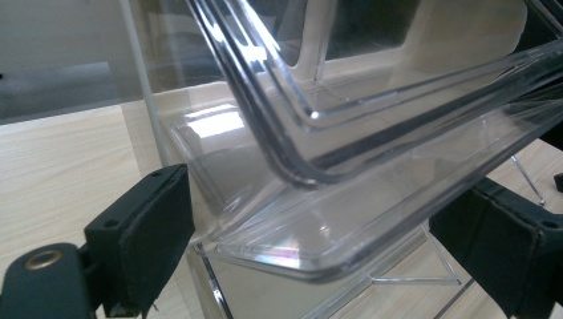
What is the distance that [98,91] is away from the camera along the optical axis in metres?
1.40

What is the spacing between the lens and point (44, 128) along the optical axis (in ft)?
1.10

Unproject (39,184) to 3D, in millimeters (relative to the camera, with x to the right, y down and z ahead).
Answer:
(-235, 23, 276)

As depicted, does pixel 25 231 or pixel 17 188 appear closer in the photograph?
pixel 25 231

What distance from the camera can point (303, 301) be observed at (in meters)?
0.23

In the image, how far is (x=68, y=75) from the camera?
1.39 metres

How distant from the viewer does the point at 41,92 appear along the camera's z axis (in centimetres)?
130.3

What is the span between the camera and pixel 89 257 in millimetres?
62

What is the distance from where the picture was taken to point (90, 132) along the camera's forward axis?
34.1cm

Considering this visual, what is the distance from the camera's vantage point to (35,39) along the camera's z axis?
4.012 ft

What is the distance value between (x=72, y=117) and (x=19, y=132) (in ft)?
0.17

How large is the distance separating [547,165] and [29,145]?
26.37 inches

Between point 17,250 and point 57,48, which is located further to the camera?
point 57,48

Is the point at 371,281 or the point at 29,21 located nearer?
the point at 371,281

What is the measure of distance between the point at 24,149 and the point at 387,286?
390 millimetres

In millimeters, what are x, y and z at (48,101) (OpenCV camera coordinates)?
(-1038, -258, 1272)

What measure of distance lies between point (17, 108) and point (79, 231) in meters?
1.38
